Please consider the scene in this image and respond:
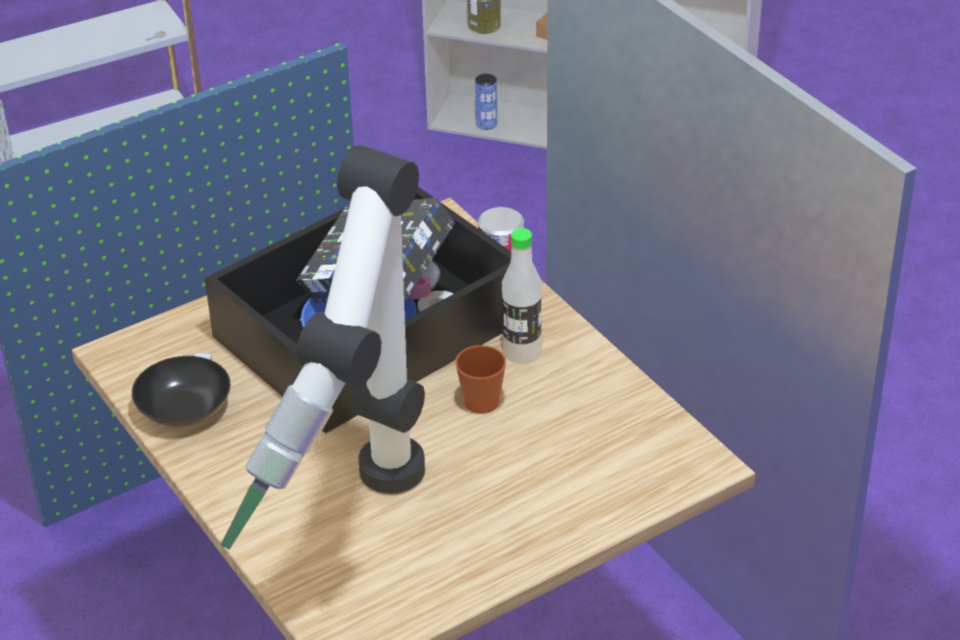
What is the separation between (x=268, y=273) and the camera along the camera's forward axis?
10.203 feet

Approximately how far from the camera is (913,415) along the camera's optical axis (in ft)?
13.05

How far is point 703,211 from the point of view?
10.220 feet

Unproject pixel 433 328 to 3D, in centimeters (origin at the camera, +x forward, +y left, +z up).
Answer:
(298.6, 7.1, -1.3)

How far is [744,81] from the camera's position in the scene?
288.7 centimetres

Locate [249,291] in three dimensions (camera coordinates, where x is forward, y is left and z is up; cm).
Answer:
(310.1, 36.5, 4.5)

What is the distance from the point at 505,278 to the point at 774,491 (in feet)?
2.07

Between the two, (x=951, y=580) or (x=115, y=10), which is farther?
(x=115, y=10)

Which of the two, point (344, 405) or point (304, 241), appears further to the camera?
point (304, 241)

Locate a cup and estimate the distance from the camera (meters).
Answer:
(481,377), 2.908 meters

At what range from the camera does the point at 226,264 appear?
3.67 m

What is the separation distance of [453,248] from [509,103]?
1.73 meters

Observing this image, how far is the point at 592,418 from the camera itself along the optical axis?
2954mm

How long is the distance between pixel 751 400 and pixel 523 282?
1.606 ft

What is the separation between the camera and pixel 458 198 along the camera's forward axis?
4.58 meters

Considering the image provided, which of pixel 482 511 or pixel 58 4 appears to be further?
pixel 58 4

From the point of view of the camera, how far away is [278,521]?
2.80 meters

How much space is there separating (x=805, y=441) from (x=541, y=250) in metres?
1.41
